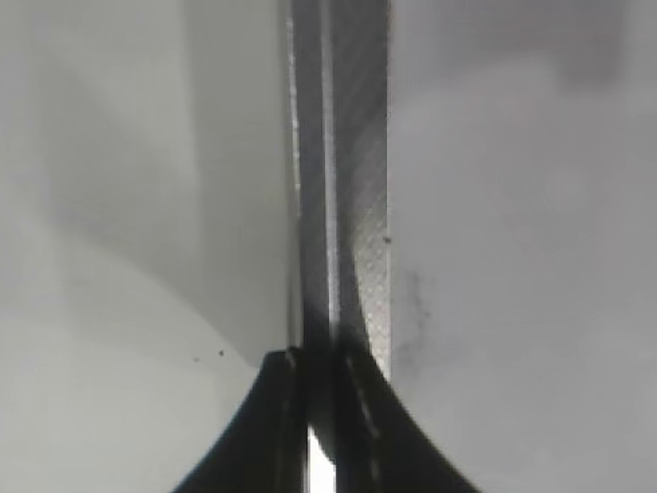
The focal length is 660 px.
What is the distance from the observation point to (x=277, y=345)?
0.415 feet

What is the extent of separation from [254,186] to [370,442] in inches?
1.98

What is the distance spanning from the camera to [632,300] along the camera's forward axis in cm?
13.3

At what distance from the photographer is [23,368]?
0.12 meters

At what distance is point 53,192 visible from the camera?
0.368 ft

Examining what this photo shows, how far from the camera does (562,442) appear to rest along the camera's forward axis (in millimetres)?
142

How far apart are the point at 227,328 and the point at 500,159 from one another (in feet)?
0.19

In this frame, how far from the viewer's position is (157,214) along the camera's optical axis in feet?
0.38

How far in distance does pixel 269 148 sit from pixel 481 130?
37mm

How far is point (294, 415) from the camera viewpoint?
0.10 m

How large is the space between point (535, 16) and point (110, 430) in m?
0.11

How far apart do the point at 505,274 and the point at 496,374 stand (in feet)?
0.07

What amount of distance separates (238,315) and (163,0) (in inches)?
2.22

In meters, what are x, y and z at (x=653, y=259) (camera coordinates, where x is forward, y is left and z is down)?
(0.131, -0.063, 0.003)

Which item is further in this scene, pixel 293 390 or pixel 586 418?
pixel 586 418

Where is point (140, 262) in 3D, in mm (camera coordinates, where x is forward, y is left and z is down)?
(117, 34, 3)

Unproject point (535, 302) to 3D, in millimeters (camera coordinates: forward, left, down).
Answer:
(130, -40, 11)

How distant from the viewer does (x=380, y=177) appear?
0.11 metres

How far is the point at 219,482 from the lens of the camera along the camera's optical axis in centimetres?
7.7
